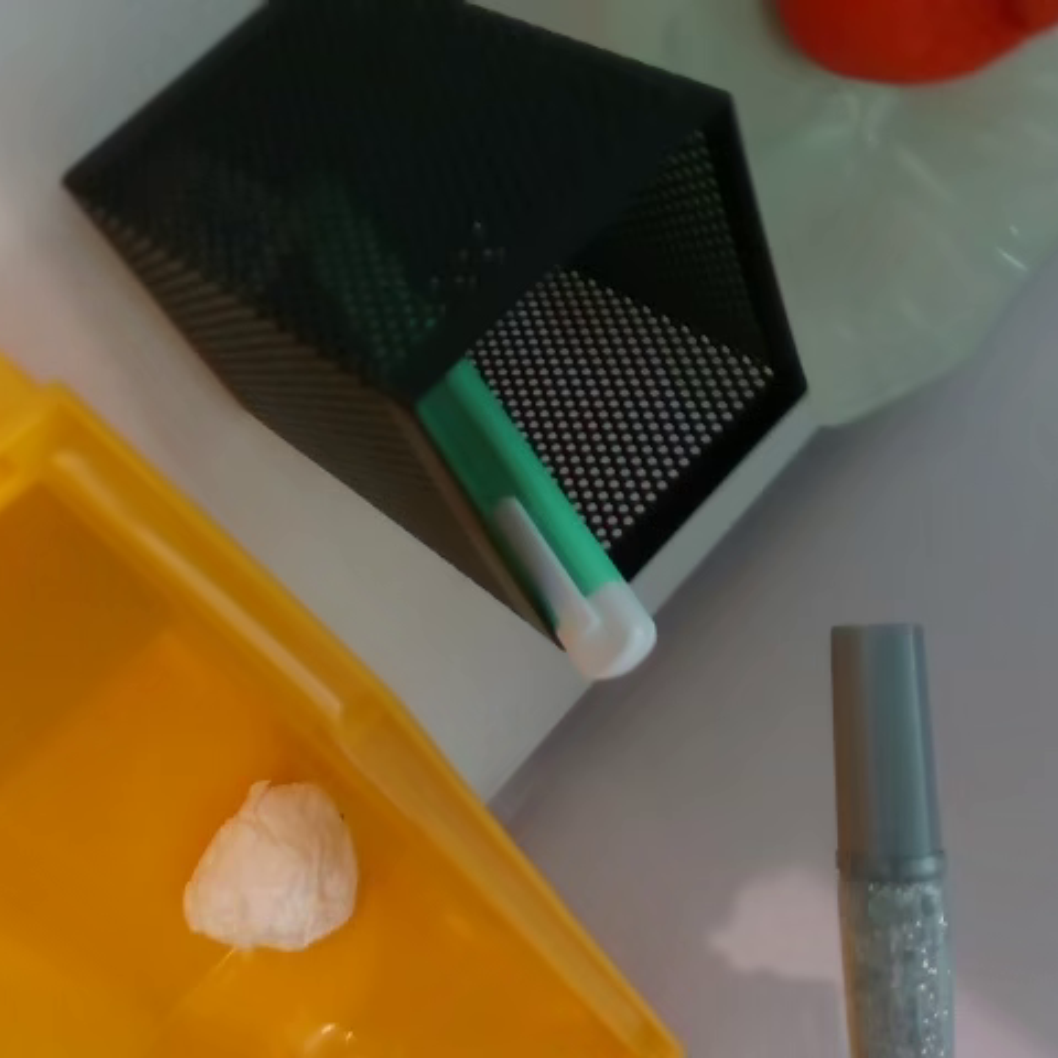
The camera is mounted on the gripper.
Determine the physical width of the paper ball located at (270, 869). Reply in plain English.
The real width of the paper ball located at (270, 869) is roughly 4.0 cm.
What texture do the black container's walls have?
Mesh with small holes
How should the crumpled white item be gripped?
Gently, to avoid squashing it
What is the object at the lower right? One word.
Pen
